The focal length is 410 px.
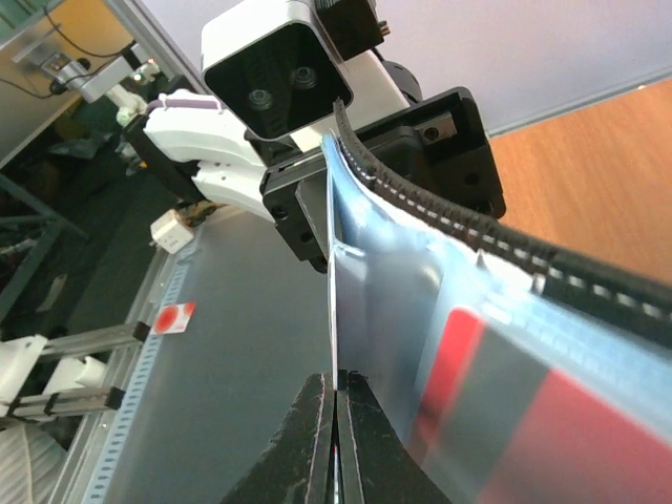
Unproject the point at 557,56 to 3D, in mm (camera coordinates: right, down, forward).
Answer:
(311, -267, 566)

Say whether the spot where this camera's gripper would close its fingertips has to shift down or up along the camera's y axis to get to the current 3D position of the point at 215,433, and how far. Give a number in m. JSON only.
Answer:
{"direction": "down", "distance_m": 0.195}

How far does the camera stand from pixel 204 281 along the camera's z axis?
0.72 m

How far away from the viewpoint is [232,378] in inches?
21.67

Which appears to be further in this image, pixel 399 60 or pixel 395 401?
pixel 399 60

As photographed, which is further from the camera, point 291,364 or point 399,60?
point 399,60

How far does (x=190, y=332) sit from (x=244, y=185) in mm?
315

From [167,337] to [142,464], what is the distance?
19.5cm

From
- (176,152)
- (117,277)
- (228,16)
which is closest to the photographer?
(228,16)

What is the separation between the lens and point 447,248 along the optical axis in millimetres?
75

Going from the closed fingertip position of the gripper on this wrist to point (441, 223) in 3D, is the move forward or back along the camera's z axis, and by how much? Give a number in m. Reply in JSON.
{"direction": "back", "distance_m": 0.021}

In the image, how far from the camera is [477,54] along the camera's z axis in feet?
1.89

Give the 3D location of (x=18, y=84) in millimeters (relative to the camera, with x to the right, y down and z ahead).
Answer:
(-506, -264, 656)

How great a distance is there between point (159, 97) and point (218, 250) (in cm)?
36.2

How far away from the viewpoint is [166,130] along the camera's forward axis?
39.9 centimetres

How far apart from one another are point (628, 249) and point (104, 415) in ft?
2.40

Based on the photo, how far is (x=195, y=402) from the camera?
1.826 ft

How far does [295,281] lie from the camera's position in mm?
603

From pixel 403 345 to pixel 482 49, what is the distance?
589 millimetres

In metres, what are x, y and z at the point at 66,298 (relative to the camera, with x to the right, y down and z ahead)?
(-1.901, 0.354, 2.919)

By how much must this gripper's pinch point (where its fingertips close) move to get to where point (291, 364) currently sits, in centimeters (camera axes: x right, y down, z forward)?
(-5.3, 11.1, 42.2)

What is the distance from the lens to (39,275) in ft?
10.33

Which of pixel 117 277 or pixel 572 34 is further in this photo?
pixel 117 277

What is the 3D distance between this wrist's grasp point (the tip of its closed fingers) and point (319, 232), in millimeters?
70

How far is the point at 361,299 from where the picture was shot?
0.10 meters

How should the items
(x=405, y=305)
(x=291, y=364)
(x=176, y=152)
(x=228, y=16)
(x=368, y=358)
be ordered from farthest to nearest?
(x=291, y=364) > (x=176, y=152) > (x=228, y=16) > (x=368, y=358) > (x=405, y=305)

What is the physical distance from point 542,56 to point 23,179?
16.823 feet
